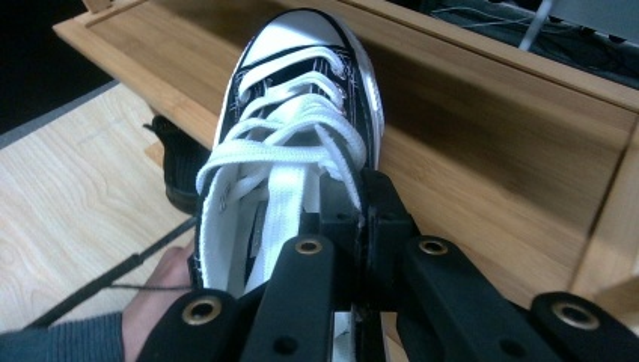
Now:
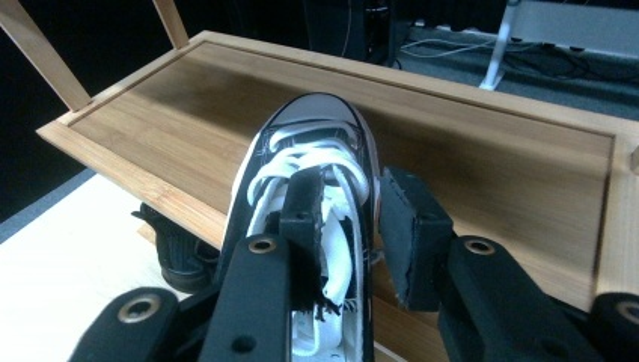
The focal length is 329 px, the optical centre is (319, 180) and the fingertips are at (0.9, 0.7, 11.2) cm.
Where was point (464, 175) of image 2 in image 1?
[480, 128]
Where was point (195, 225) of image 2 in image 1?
[207, 137]
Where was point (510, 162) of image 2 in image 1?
[528, 122]
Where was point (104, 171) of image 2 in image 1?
[121, 76]
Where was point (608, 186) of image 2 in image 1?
[622, 158]
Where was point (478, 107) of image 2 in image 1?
[507, 66]
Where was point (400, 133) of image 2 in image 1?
[422, 80]
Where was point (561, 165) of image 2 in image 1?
[580, 132]
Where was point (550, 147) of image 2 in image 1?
[573, 114]
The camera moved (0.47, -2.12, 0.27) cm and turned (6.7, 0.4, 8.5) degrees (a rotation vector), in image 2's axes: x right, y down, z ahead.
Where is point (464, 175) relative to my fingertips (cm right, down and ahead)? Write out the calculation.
Match in image 1: (480, 128)
Lens distortion: small
With the camera's turn undone = (480, 128) rotated by (-6.7, -0.4, -8.5) degrees = (468, 144)
Parallax in y = 144 − 175 = -31 px
Pixels from centre = 144 − 180 = -36 px
Depth = (focal length × move down − pixels from centre × move ahead) ÷ parallax = (329 × (-2.12) − (-36) × 0.27) ÷ (-31) = (-697.48 − (-9.72)) ÷ (-31) = -687.76 ÷ (-31) = 22.2 cm
Right of the camera = (x − centre x) × depth ÷ focal length = (464 − 319) × 22.2 ÷ 329 = 9.8 cm
Down from the camera = (y − centre y) × depth ÷ focal length = (175 − 180) × 22.2 ÷ 329 = -0.3 cm
Offset = (right, down, depth) − fingertips = (9.8, -0.3, 22.2) − (0.9, 0.7, 11.2) = (8.9, -1.0, 11.0) cm
Between the fingers? no
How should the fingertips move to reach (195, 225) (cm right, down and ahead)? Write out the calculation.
Match in image 1: (207, 137)
Lens distortion: small
With the camera's turn undone = (207, 137) rotated by (-6.7, -0.4, -8.5) degrees = (203, 193)
Parallax in y = 193 − 225 = -32 px
Pixels from centre = 193 − 180 = 13 px
Depth = (focal length × move down − pixels from centre × move ahead) ÷ parallax = (329 × (-2.12) − 13 × 0.27) ÷ (-32) = (-697.48 − 3.51) ÷ (-32) = -700.99 ÷ (-32) = 21.9 cm
Right of the camera = (x − centre x) × depth ÷ focal length = (195 − 319) × 21.9 ÷ 329 = -8.3 cm
Down from the camera = (y − centre y) × depth ÷ focal length = (225 − 180) × 21.9 ÷ 329 = 3.0 cm
Offset = (right, down, depth) − fingertips = (-8.3, 3.0, 21.9) − (0.9, 0.7, 11.2) = (-9.2, 2.3, 10.7) cm
Between the fingers? no
